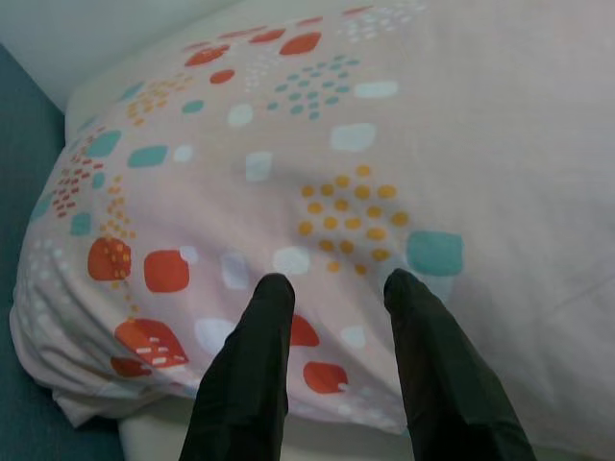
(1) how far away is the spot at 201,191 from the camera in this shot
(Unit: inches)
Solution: 8.9 inches from the camera.
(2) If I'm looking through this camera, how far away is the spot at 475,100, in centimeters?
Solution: Somewhere near 20.4 centimeters.
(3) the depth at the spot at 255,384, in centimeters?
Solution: The depth is 6.5 centimeters.
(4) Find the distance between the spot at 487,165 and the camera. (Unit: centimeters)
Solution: I'd say 18.1 centimeters.
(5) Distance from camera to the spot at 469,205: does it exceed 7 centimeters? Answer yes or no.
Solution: yes
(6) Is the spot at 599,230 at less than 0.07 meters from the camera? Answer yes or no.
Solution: no
